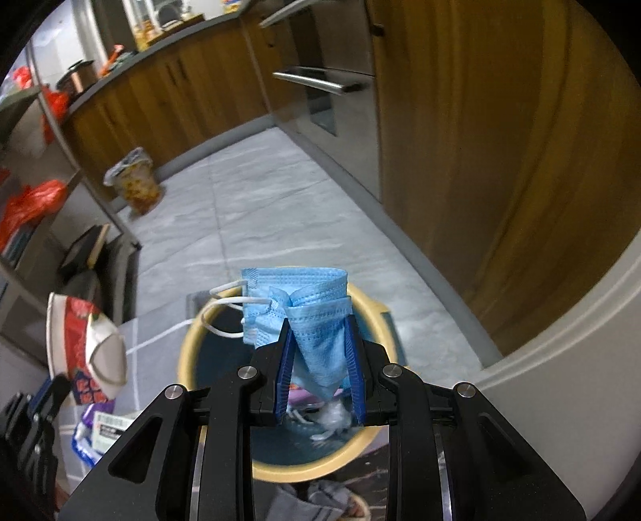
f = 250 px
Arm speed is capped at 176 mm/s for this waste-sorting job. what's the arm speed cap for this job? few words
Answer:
176 mm/s
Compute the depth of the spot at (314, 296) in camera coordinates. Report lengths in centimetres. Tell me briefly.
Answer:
About 11.5 cm.
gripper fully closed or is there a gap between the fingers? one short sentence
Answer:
The gripper is partly open, with a gap between its fingers.
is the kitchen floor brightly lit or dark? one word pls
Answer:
Bright
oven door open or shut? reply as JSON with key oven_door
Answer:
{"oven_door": "shut"}
